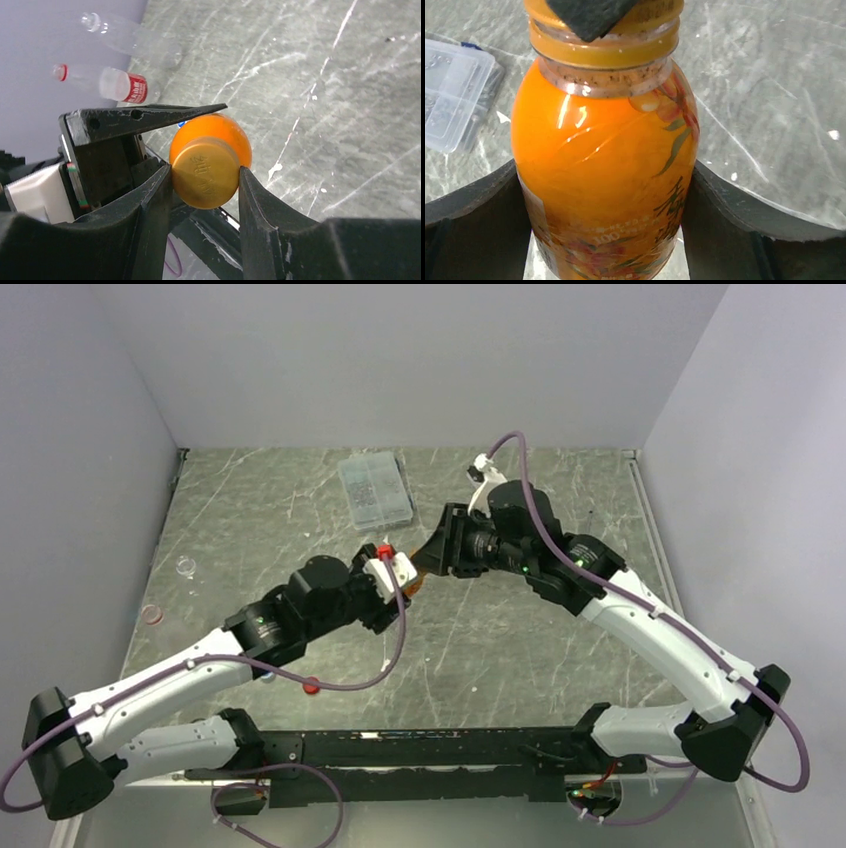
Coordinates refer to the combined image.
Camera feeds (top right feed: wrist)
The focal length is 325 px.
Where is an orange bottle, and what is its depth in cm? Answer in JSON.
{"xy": [607, 155], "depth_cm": 8.3}
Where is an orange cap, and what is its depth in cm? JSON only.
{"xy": [654, 9], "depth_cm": 6.9}
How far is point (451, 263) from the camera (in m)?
0.07
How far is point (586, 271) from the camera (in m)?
0.12
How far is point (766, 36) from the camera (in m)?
0.37
